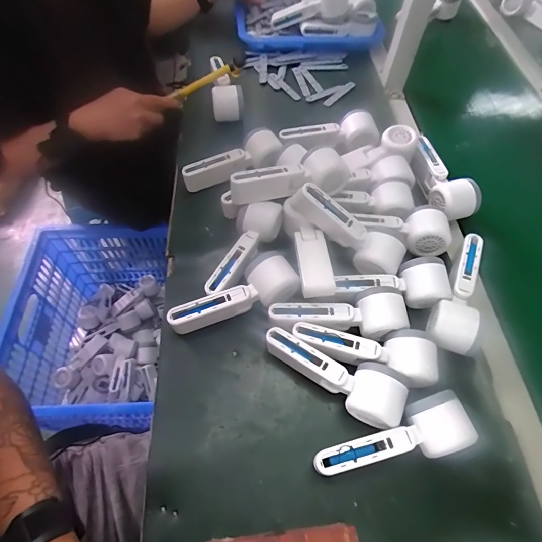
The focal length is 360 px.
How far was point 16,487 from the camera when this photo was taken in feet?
1.01

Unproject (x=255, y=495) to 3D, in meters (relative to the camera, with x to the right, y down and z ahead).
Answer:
(-0.016, 0.231, 0.369)

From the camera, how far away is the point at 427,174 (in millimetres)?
574

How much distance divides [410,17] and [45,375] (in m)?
1.11

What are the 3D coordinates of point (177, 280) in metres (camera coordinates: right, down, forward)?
(-0.125, 0.012, 0.477)

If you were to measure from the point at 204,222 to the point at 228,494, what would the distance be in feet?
1.17

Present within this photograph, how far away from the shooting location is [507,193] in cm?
120.8

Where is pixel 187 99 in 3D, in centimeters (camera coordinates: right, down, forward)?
(-14.7, -30.4, 63.4)

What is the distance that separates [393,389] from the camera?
37.3 cm

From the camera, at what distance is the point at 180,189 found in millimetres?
560

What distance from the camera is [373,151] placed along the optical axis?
591mm

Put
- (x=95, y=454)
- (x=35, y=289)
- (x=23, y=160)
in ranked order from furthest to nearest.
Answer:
(x=35, y=289) → (x=23, y=160) → (x=95, y=454)

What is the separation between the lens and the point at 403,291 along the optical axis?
1.509ft

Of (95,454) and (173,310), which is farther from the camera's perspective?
(95,454)

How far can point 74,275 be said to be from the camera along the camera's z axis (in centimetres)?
103.1

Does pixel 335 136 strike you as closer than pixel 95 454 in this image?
No

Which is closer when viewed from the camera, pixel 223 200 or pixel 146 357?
pixel 223 200

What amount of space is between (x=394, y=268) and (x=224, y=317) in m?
0.23

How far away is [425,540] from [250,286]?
1.056 ft

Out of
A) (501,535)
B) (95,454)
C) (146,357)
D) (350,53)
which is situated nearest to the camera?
(501,535)

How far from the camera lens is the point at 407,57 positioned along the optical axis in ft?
2.25

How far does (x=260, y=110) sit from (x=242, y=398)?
52.4 cm

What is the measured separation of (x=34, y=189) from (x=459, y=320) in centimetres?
138.2
